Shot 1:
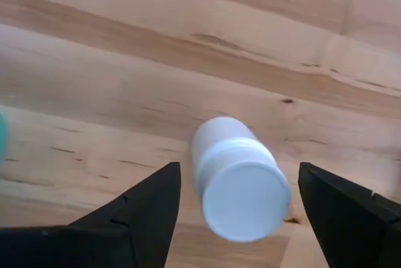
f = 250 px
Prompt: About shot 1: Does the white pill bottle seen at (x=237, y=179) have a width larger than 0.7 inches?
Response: yes

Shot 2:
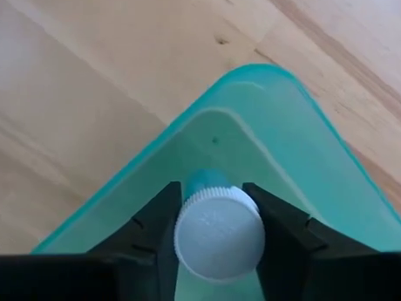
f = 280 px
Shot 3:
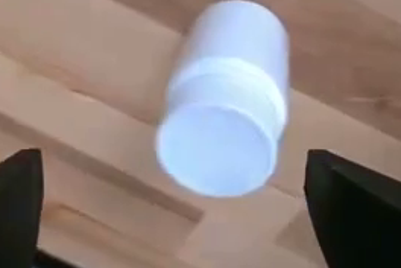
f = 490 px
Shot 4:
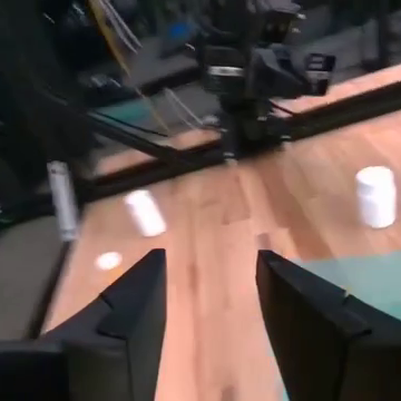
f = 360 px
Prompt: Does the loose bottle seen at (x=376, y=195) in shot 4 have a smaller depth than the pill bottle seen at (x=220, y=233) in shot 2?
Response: no

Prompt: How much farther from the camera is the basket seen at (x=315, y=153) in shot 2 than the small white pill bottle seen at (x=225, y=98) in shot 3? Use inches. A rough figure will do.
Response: 1

